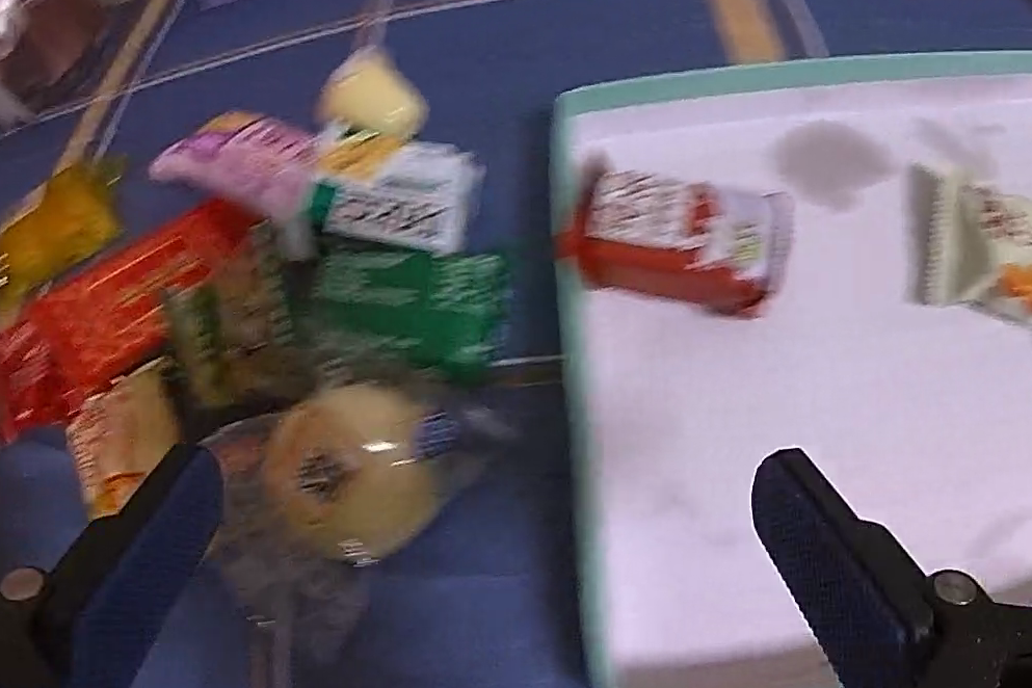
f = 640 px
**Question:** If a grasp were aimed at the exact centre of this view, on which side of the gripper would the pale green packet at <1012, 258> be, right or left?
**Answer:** right

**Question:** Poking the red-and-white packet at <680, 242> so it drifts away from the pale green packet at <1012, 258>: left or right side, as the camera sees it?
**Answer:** right

